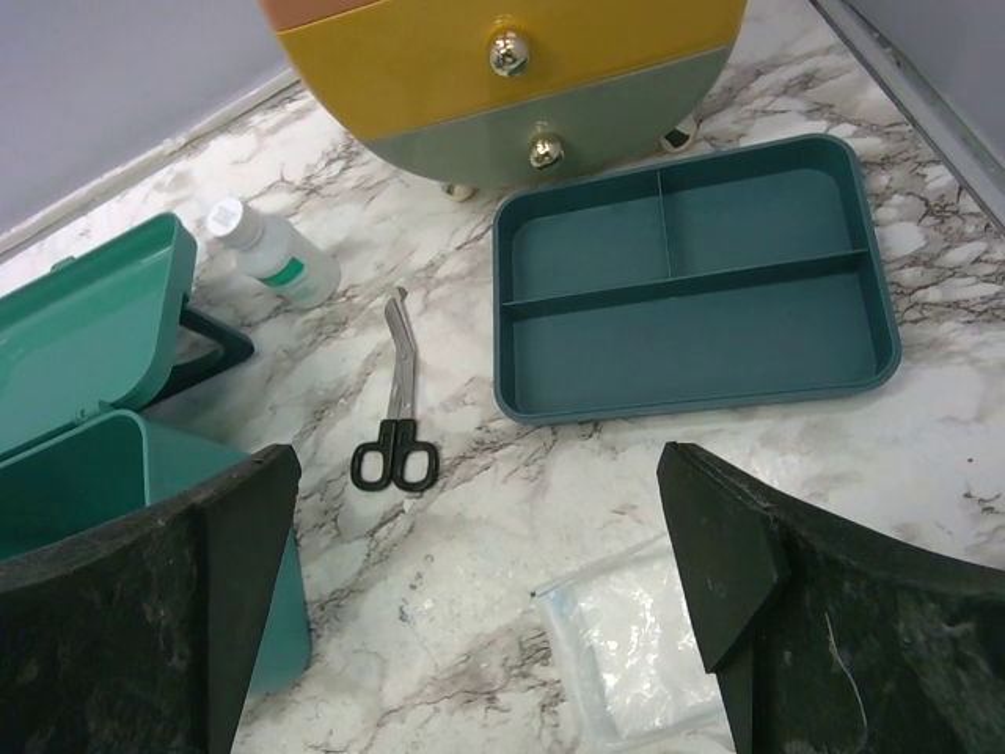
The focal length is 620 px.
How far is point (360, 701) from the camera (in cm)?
36.7
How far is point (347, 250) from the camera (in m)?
0.474
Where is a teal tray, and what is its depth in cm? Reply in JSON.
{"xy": [713, 281], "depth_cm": 36.2}
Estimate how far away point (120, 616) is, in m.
0.079
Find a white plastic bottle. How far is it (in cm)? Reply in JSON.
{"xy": [274, 252], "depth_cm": 40.5}
